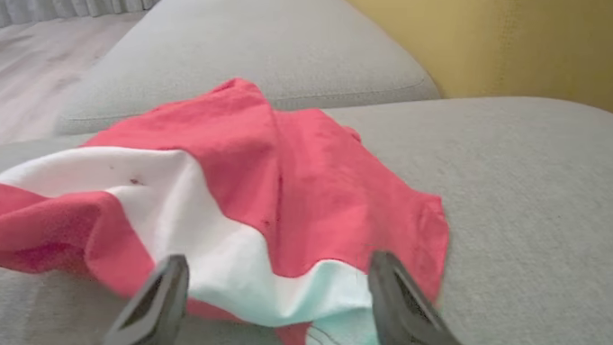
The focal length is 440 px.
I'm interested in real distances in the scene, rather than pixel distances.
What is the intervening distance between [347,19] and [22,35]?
295.7 centimetres

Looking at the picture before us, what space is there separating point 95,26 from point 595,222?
3329 mm

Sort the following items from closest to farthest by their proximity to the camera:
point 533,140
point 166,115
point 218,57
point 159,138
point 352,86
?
point 159,138, point 166,115, point 533,140, point 352,86, point 218,57

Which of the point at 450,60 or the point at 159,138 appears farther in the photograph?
the point at 450,60

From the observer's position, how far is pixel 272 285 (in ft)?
0.543

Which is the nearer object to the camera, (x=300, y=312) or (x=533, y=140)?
(x=300, y=312)

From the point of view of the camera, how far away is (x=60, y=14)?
3.377 m

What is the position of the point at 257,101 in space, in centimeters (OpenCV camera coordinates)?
(-2.7, -3.9, 25.1)

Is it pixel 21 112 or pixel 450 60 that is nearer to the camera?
pixel 450 60

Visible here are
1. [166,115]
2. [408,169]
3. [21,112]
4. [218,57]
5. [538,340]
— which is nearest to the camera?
[538,340]

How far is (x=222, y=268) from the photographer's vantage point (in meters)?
0.160

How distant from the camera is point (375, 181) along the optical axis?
9.39 inches

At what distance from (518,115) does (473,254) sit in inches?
9.01

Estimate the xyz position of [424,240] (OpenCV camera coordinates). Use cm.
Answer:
(6.1, 3.6, 23.2)

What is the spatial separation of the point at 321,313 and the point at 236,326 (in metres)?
0.049

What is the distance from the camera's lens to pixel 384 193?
9.27 inches

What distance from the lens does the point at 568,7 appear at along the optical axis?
1.761 feet

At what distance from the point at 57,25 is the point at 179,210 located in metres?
3.648

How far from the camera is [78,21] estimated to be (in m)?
3.266

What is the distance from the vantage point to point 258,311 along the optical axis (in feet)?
0.531

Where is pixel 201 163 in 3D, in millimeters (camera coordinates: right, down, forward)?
(-43, -4, 179)

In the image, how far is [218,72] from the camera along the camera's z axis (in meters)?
0.632

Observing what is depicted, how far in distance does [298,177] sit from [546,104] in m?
0.361
